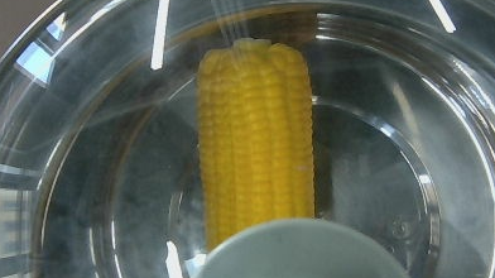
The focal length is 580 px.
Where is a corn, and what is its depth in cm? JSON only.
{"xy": [255, 140], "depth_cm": 23.4}
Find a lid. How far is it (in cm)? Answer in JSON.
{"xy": [75, 178], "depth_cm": 23.1}
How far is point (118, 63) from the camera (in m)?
0.216
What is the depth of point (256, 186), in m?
0.235
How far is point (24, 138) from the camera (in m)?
0.207
